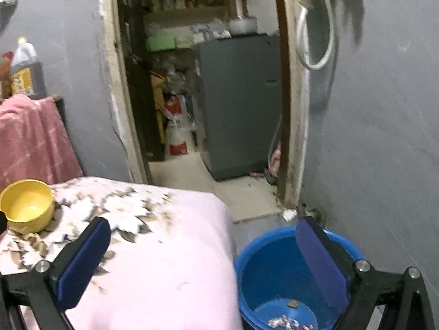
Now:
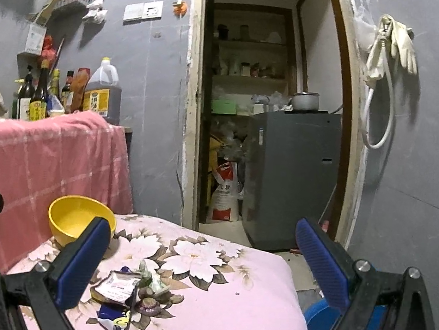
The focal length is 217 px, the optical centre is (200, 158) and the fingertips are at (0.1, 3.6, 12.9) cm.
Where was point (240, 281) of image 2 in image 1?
[163, 229]
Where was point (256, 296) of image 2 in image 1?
[177, 242]
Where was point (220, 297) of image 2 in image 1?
[144, 247]
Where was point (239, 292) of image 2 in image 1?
[161, 240]
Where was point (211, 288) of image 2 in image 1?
[137, 239]
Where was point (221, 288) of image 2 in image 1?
[145, 238]
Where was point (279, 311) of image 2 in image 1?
[201, 256]
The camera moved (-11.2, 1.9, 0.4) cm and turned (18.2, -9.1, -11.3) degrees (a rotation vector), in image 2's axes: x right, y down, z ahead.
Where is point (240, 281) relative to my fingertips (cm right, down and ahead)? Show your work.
Match in image 1: (163, 229)
Lens distortion: too large to triangulate
Depth by eye ~ 31.4 cm
Right of the camera ~ 6.6 cm
Down from the camera ~ 20.5 cm
From the fingertips = (right, down, depth) - fingertips = (6.6, 20.5, 31.4) - (0.1, 3.6, 12.9) = (6.5, 16.9, 18.5) cm
Would closing now pinch that exact spot? no
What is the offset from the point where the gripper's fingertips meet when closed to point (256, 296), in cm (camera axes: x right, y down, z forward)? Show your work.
Match in image 1: (177, 242)
Lens distortion: too large to triangulate
Depth by eye ~ 28.2 cm
Right of the camera ~ 8.7 cm
Down from the camera ~ 21.6 cm
From the fingertips = (right, down, depth) - fingertips = (8.7, 21.6, 28.2) - (0.1, 3.6, 12.9) = (8.6, 18.0, 15.3) cm
Would closing now pinch that exact spot? no
